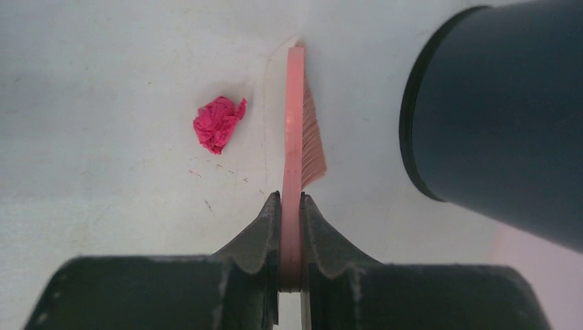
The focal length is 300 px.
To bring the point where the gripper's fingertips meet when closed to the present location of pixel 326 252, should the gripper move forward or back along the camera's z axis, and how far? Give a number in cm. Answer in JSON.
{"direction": "back", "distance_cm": 7.0}

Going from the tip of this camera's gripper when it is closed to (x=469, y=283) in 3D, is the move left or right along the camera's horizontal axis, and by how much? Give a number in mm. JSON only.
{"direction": "right", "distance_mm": 21}

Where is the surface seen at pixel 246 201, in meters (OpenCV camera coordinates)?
(-0.042, 0.032, 0.263)

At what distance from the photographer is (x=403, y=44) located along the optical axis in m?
0.291

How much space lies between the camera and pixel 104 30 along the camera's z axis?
0.188m

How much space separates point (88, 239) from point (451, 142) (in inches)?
12.16

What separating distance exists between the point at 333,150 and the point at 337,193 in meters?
0.047

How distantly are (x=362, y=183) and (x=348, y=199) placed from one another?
0.022 metres

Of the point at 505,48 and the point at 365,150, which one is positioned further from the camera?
the point at 365,150

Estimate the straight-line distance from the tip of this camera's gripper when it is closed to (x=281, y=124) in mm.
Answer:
121

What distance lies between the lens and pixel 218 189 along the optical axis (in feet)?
0.815

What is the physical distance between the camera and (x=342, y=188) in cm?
30.5

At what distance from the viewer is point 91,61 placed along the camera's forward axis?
189 millimetres

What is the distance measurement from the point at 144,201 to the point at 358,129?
202 millimetres

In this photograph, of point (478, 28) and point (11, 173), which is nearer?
point (11, 173)

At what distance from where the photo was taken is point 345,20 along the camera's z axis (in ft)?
0.846

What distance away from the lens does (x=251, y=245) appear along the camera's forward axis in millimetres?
83

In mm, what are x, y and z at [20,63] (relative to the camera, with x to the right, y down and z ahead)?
(-163, -61, 175)

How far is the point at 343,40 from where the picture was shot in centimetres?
26.2

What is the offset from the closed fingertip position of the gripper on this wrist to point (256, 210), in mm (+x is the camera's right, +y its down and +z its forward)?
(-32, 24, 120)

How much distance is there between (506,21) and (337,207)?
224mm

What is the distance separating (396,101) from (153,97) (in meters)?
0.228

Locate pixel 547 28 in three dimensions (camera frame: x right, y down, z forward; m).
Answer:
(0.189, -0.102, 0.218)

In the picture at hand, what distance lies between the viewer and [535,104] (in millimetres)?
205

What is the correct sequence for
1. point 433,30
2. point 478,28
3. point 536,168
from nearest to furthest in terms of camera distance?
point 536,168, point 478,28, point 433,30

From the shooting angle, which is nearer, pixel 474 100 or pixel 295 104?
pixel 295 104

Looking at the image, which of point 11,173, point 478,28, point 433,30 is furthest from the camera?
point 433,30
